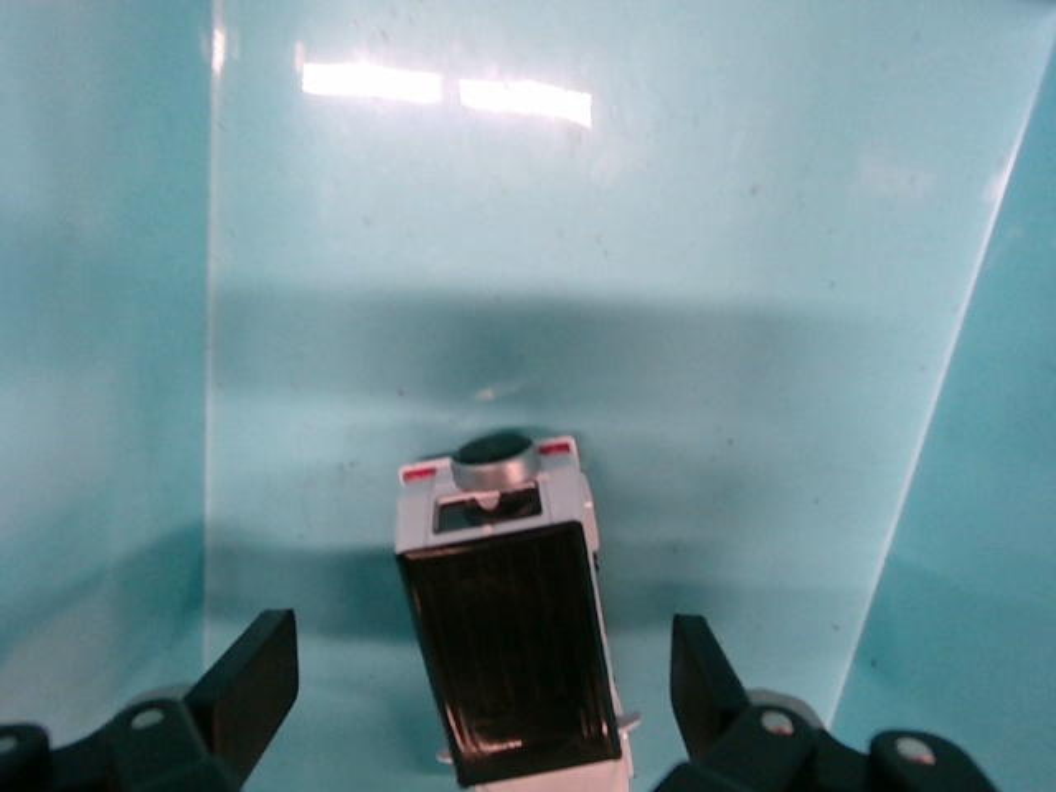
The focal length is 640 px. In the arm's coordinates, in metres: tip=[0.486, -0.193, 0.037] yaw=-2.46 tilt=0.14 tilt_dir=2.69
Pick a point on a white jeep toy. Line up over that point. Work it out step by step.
White jeep toy: pixel (507, 621)
Spot straight below the gripper: (489, 631)
Gap right in the picture ≈ 0.005 m
Gap up in the picture ≈ 0.010 m
Picture right, in the arm's axes = (cos(yaw), sin(yaw)) = (cos(-2.46), sin(-2.46)) = (-0.777, -0.630)
Picture up, in the arm's axes = (-sin(yaw), cos(yaw)) = (0.630, -0.777)
Move = gap right · picture right + gap up · picture up = 0.005 · (-0.777, -0.630) + 0.010 · (0.630, -0.777) = (0.002, -0.011) m
Goal = tip + move = (0.486, -0.193) + (0.002, -0.011) = (0.488, -0.204) m
Distance to move = √(0.002² + (-0.011)²) = 0.011 m
Lined up before the move (within 0.02 m)? 0.011 < 0.02, so yes
